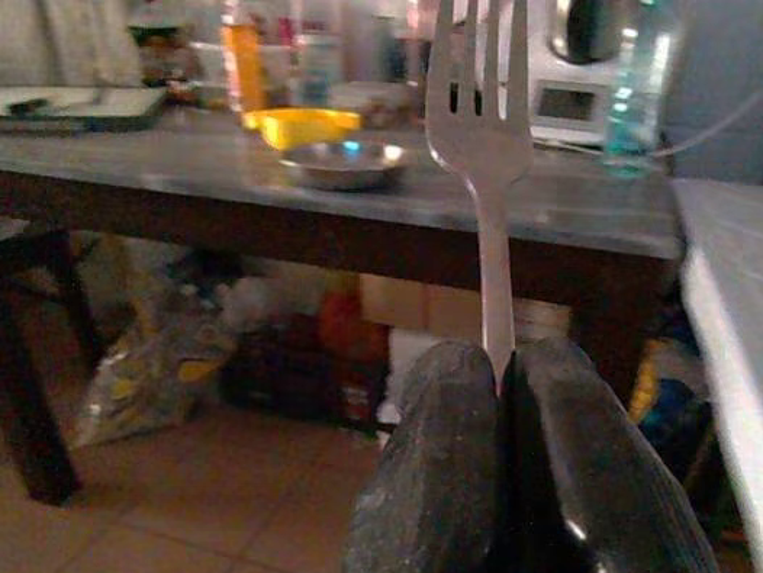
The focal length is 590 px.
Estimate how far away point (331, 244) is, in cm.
66.6
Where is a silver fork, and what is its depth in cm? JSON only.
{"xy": [485, 148], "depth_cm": 13.2}
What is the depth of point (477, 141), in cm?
13.3
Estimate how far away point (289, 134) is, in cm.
73.9
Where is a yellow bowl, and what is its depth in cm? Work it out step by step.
Location: (287, 129)
Endpoints: (262, 130), (360, 123)
Size in pixels = √((360 - 262)² + (130 - 123)²) = 98 px
True size ≈ 12.6 cm
Depth = focal length × true size / size in pixels = 590 × 12.6 / 98 = 75.9 cm
